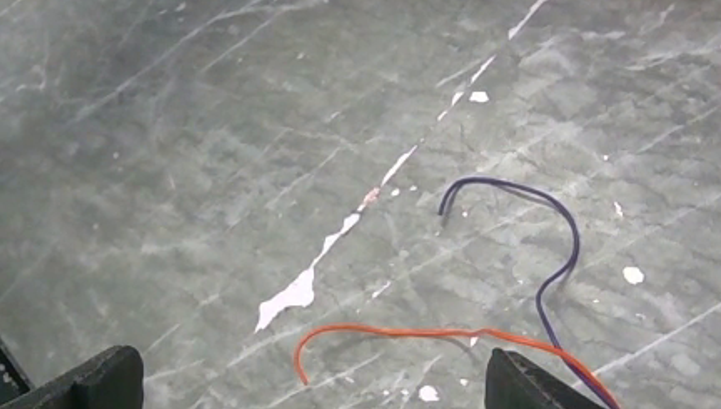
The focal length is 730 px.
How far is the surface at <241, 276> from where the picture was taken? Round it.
0.35 metres
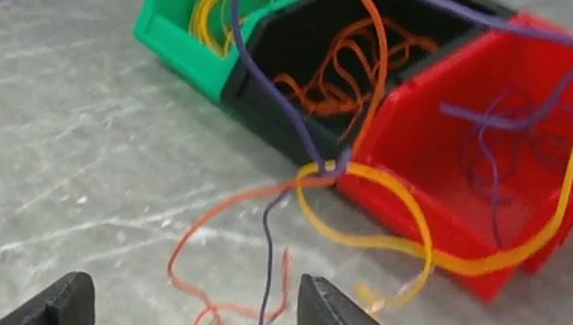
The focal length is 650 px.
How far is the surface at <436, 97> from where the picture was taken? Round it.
0.44 metres
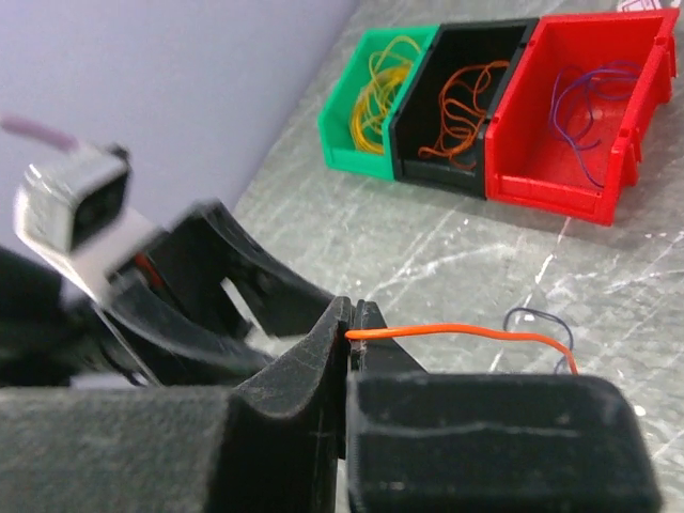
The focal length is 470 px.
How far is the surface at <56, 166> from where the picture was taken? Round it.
0.22 metres
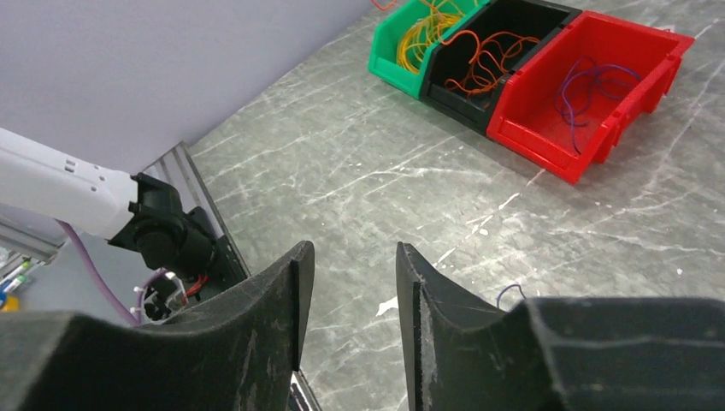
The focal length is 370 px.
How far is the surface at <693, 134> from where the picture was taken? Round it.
0.40 metres
